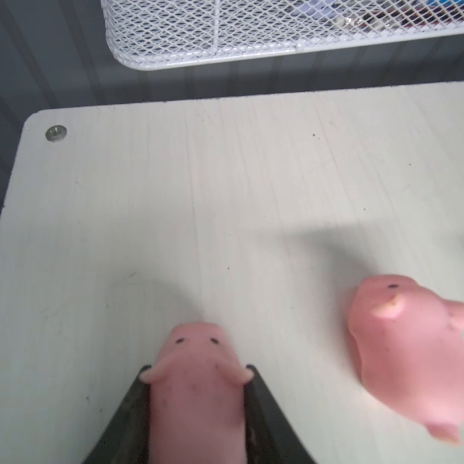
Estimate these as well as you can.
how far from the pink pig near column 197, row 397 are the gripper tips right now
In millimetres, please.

22 mm.

